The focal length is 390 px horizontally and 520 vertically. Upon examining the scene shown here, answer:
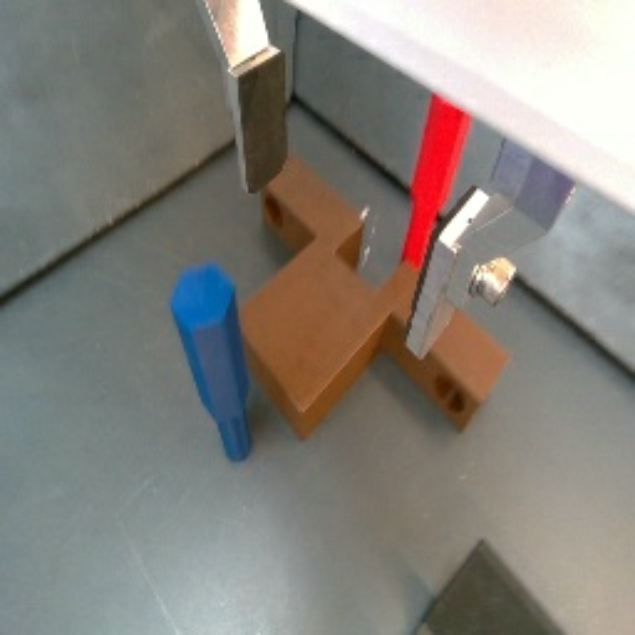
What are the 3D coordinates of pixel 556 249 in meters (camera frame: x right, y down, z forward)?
(0.164, -0.035, 0.256)

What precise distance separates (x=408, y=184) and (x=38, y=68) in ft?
0.865

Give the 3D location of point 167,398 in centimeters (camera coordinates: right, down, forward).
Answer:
(-8.3, 3.4, 22.7)

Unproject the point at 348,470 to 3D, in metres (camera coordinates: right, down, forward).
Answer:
(0.021, 0.061, 0.211)

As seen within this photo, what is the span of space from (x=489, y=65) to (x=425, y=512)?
0.578 ft

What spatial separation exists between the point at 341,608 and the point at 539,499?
0.377 feet

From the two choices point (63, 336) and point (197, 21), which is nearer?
point (63, 336)

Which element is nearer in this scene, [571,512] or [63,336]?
[571,512]

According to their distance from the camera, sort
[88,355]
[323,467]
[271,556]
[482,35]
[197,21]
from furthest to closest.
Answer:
[197,21]
[88,355]
[323,467]
[271,556]
[482,35]

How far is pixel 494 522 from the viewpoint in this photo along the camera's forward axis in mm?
201

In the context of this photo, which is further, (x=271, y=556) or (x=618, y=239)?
(x=618, y=239)

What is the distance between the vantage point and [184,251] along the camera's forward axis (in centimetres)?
27.9

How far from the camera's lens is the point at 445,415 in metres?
0.225

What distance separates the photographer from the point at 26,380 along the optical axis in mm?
229

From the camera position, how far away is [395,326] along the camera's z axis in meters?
0.224

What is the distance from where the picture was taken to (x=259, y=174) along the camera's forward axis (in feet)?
0.549

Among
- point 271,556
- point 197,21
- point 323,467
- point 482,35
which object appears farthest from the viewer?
point 197,21

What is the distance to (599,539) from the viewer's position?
198mm

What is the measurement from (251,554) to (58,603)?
9.0cm

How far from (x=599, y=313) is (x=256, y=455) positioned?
0.732ft

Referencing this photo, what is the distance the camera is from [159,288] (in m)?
0.263

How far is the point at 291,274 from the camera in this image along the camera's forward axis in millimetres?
232

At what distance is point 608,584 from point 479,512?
6.2 cm
